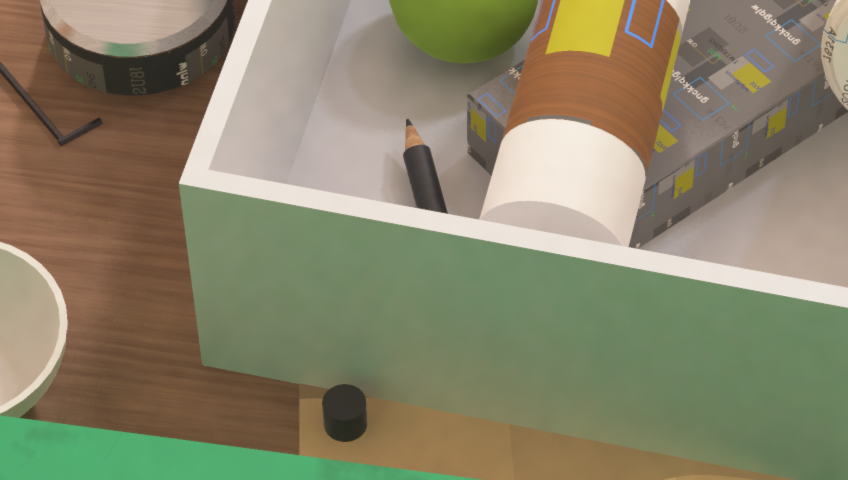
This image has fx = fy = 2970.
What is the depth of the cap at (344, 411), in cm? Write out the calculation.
Physical size ~ 2.3 cm
Edge pixels: (344, 384), (344, 441)
Size in the image = 441 - 384 = 57 px
Depth = focal length * physical size / size in the image = 2970 * 2.3 / 57 = 119.8 cm
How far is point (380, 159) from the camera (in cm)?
128.8
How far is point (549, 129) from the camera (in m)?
1.171
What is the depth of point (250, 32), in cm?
117.8
